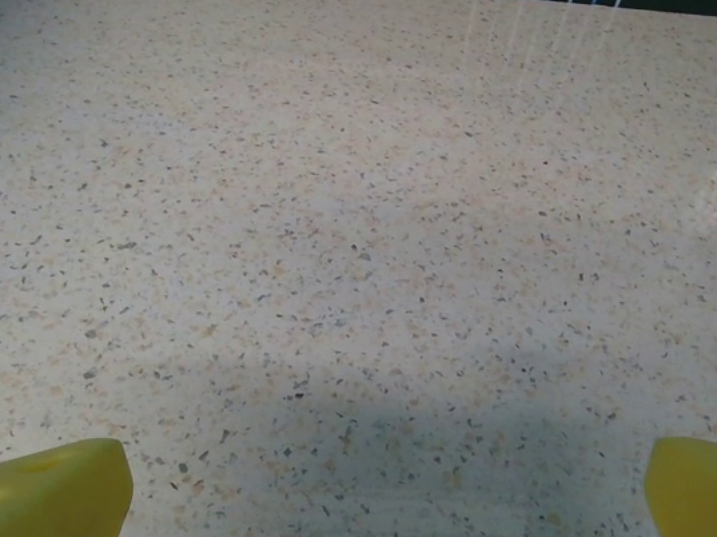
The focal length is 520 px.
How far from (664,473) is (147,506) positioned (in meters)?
0.144

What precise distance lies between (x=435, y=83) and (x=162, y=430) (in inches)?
9.76

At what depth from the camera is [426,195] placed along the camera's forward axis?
25.4 cm

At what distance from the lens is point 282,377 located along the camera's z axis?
19.0 centimetres

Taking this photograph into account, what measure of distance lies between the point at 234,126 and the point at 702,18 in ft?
1.238

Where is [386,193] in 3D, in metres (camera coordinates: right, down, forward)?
(0.014, -0.037, 0.255)

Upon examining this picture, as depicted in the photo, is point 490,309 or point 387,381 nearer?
point 387,381

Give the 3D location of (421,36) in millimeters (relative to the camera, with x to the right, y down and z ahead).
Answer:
(43, -159, 356)

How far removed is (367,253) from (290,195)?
0.166 feet

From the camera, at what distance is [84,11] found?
356 millimetres

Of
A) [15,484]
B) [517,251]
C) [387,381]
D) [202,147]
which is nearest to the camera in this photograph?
[15,484]

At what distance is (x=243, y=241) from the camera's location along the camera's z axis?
0.231 metres

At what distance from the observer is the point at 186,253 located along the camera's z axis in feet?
0.740

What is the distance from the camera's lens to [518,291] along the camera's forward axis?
219 millimetres

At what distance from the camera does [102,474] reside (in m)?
0.087

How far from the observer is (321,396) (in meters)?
0.186

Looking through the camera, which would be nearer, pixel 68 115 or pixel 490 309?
pixel 490 309

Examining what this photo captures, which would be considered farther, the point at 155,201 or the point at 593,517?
the point at 155,201

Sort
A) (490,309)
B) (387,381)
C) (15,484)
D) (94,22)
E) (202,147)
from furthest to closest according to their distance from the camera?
(94,22), (202,147), (490,309), (387,381), (15,484)

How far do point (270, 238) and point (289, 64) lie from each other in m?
0.145

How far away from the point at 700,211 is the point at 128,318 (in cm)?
27.0

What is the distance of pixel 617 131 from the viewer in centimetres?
29.6

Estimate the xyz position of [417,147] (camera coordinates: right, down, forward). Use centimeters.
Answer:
(3.1, -6.4, 27.8)
